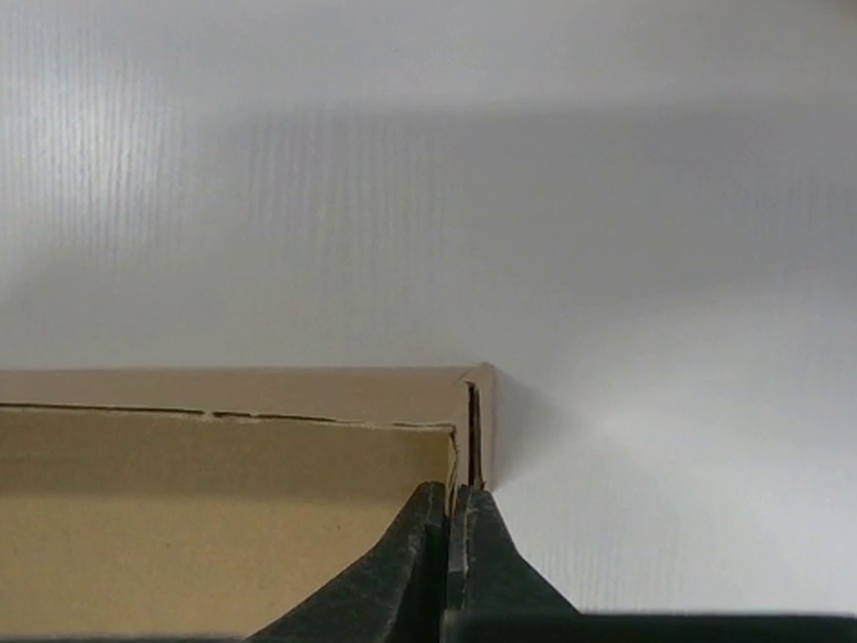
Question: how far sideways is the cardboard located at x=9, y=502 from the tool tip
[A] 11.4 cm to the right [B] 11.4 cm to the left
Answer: B

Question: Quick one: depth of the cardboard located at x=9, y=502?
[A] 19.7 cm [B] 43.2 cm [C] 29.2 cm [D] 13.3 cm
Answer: A

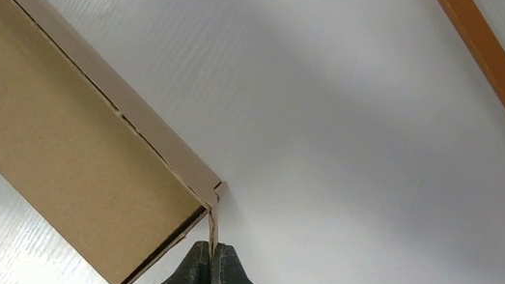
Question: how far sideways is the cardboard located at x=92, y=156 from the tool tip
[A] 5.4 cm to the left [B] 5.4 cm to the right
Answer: A

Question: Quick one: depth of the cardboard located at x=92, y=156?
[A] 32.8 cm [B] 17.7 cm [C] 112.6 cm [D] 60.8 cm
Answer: B

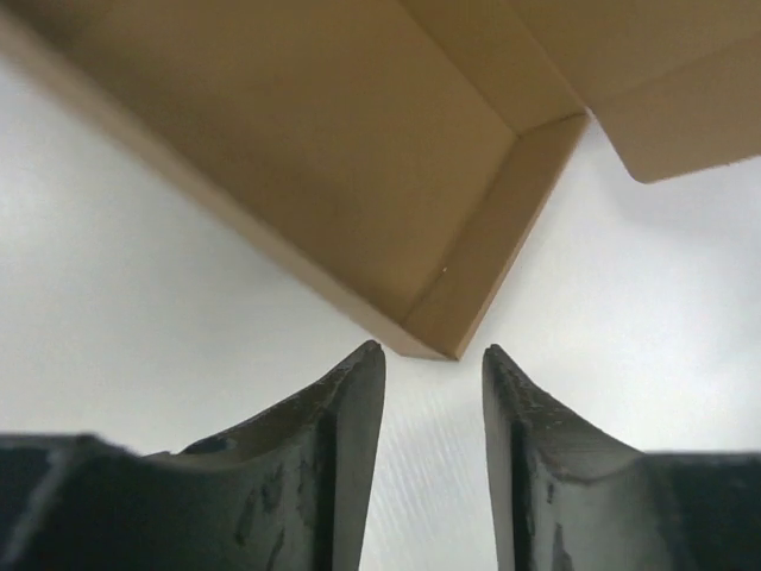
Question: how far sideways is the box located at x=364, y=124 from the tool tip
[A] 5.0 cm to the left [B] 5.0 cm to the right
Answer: A

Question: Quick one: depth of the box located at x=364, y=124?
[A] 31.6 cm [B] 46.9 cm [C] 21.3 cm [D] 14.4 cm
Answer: A

